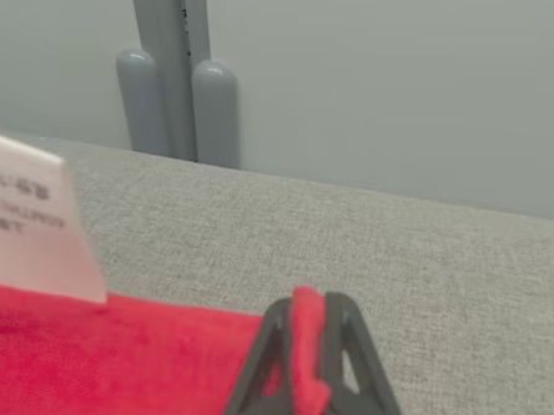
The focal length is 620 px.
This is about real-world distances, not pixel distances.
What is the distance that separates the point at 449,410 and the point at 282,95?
0.415 meters

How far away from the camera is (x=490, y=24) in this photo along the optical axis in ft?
1.506

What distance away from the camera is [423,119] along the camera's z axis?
1.710 ft

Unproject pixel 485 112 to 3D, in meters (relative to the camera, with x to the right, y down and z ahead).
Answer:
(0.170, -0.077, 0.503)

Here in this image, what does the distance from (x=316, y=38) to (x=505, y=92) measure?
156 mm

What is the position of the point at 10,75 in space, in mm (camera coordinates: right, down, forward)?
(-254, -125, 608)

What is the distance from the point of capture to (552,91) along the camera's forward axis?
477mm

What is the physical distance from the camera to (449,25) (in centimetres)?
46.9

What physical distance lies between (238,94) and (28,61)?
0.203 m

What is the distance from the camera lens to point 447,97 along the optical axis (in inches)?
19.84

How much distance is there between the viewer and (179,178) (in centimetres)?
24.9

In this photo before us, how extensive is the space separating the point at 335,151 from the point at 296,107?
0.054 meters

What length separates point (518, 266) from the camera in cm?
21.0

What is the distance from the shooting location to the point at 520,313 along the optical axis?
0.622 ft

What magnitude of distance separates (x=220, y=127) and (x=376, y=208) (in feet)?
1.152

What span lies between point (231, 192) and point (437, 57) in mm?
305

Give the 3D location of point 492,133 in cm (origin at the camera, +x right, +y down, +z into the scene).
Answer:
(17.9, -6.1, 51.3)

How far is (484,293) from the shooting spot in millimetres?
197
